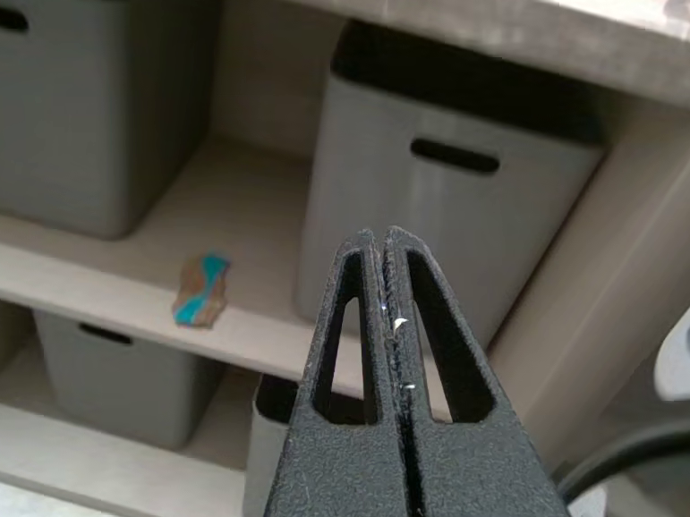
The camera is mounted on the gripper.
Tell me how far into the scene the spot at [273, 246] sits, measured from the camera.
The depth is 79.0 centimetres.

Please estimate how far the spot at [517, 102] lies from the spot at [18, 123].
About 51.9 centimetres, straight-line.

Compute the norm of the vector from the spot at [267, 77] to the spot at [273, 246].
Somewhere around 29.6 centimetres.

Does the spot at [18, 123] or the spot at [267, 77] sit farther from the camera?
That would be the spot at [267, 77].

